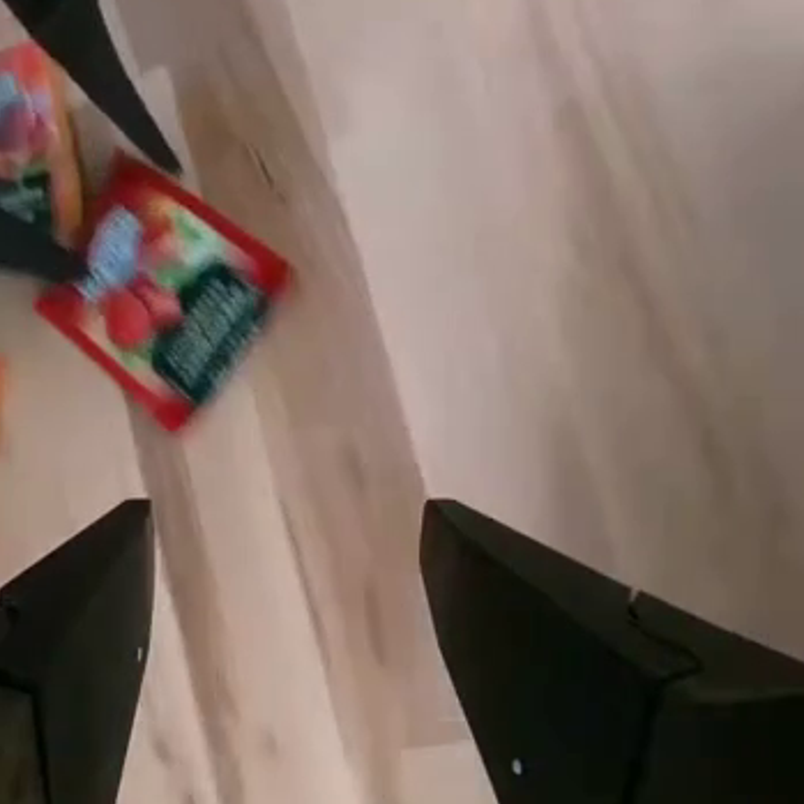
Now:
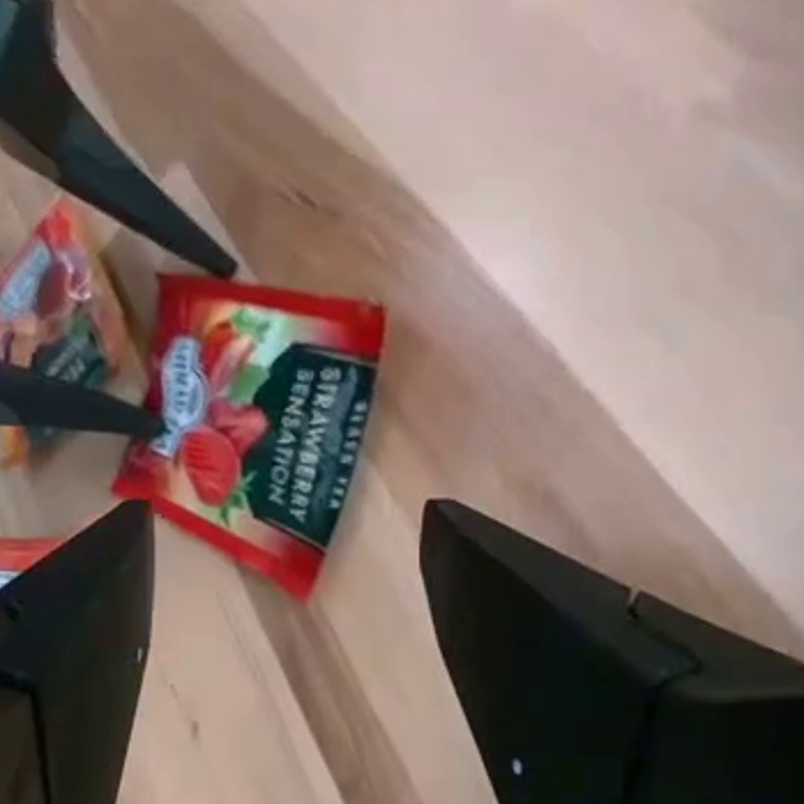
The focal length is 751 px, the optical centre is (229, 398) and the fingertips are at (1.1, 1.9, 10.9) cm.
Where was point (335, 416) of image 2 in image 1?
[230, 322]
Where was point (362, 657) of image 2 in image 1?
[201, 484]
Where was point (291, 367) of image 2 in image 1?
[209, 275]
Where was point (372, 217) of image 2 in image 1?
[307, 213]
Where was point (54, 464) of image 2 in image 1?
out of view
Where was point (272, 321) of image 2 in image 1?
[204, 234]
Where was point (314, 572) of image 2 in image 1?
[183, 418]
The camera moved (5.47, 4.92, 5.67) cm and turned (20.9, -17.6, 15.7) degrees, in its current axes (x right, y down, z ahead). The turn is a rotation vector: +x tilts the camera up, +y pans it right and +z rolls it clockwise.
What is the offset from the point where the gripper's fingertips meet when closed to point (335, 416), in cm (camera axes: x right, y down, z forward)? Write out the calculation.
Match in image 1: (230, 322)
Lens distortion: small
Without the rotation = (230, 322) rotated by (-20.9, 17.6, -15.7) degrees = (489, 571)
Shift in y = 571 - 416 = 155 px
Pixels from centre = 571 - 398 = 173 px
Depth = (focal length * move down - pixels from centre * move ahead) / shift = (751 * 4.92 - 173 * 5.67) / 155 = (3694.92 - 980.91) / 155 = 2714.01 / 155 = 17.5 cm
Right of the camera = (x - centre x) * depth / focal length = (335 - 229) * 17.5 / 751 = 2.5 cm
Down from the camera = (y - centre y) * depth / focal length = (416 - 398) * 17.5 / 751 = 0.4 cm
Offset = (right, down, depth) - fingertips = (2.5, 0.4, 17.5) - (1.1, 1.9, 10.9) = (1.4, -1.5, 6.6) cm
Between the fingers? no
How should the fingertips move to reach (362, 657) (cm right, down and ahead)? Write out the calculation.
Match in image 1: (201, 484)
Lens distortion: small
Without the rotation = (201, 484) rotated by (-20.9, 17.6, -15.7) degrees = (519, 768)
Shift in x = 519 - 362 = 157 px
Pixels from centre = 519 - 229 = 290 px
Depth = (focal length * move right - pixels from centre * move ahead) / shift = (751 * 5.47 - 290 * 5.67) / 157 = (4107.97 - 1644.3) / 157 = 2463.67 / 157 = 15.7 cm
Right of the camera = (x - centre x) * depth / focal length = (362 - 229) * 15.7 / 751 = 2.8 cm
Down from the camera = (y - centre y) * depth / focal length = (657 - 398) * 15.7 / 751 = 5.4 cm
Offset = (right, down, depth) - fingertips = (2.8, 5.4, 15.7) - (1.1, 1.9, 10.9) = (1.7, 3.5, 4.8) cm
Between the fingers? no
